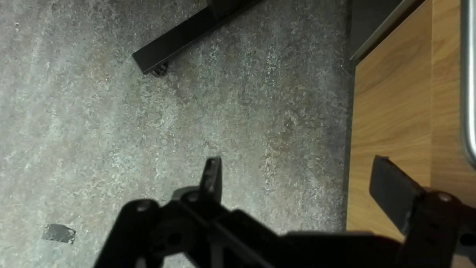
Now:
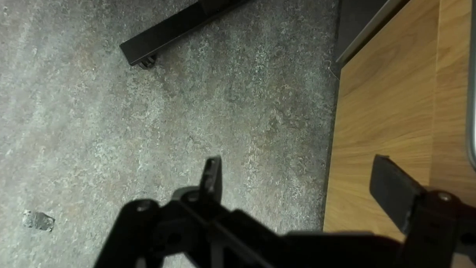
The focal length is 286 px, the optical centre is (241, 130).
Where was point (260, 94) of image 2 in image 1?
[274, 96]
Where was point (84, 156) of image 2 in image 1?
[101, 167]
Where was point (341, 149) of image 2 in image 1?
[361, 148]
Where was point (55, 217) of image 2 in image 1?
[76, 229]
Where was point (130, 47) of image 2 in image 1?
[142, 56]
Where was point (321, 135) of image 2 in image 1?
[337, 134]
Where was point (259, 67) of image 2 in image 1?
[271, 69]
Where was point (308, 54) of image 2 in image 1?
[320, 53]
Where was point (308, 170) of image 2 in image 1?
[326, 170]
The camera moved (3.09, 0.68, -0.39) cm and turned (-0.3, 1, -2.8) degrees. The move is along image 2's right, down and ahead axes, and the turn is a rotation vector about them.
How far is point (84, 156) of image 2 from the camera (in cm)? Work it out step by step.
Same point in image 1: (101, 167)
Lens distortion: small
Corrected for the turn = (101, 167) rotated by (0.3, -1, 2.8) degrees = (93, 159)
Disparity in x = 93 - 84 = 9 px, too small to triangulate
Estimated depth: about 86.7 cm
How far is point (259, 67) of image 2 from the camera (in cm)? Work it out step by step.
Same point in image 1: (271, 69)
Lens distortion: small
Corrected for the turn = (271, 69) rotated by (0.3, -1, 2.8) degrees = (269, 69)
Disparity in x = 269 - 259 = 10 px
Pixels from centre = 269 - 241 = 28 px
Depth = (focal length * move right - pixels from centre * move ahead) / disparity = (286 * 3.09 - 28 * (-0.39)) / 10 = (883.74 - (-10.92)) / 10 = 894.66 / 10 = 89.5 cm
